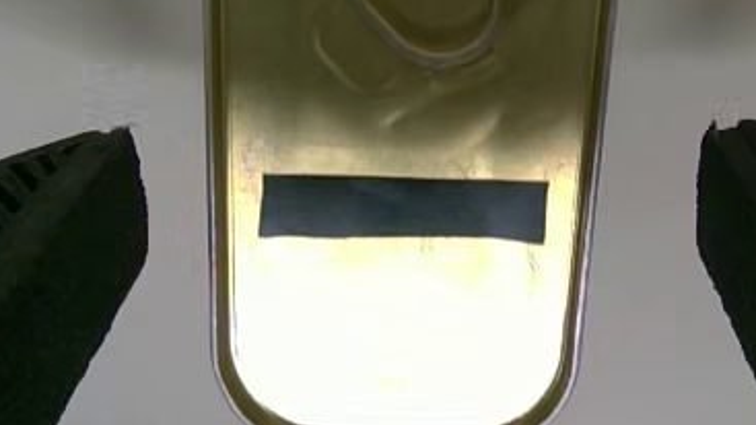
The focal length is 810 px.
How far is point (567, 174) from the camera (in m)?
0.122
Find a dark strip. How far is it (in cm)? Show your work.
Position in the image: (400, 209)
Edges: (261, 204), (545, 212)
Size in the image = √((545 - 261)² + (212 - 204)²) = 284 px
Real size ≈ 4.3 cm
Distance from the camera = focal length × real size / size in the image = 810 × 4.3 / 284 = 12.3 cm
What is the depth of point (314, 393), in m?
0.129
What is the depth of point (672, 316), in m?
0.179
